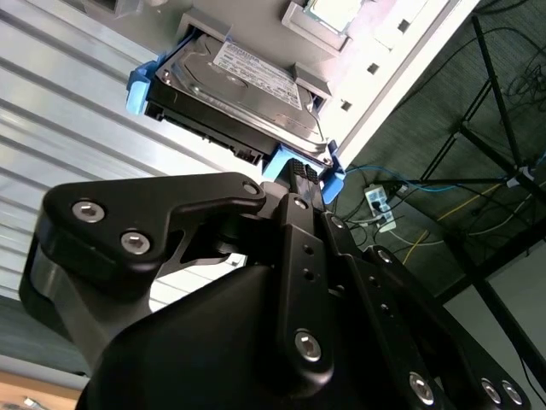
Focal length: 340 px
How far does the camera sit from the disk at pixel (240,85) in cm?
18.8
i need the depth for the spot at pixel (536,334)
Give it in cm.
124.7
distance camera the spot at pixel (66,42)
Give it in cm.
28.6
If I'm looking through this camera, how far away is the spot at pixel (531,76) in cm?
112.4
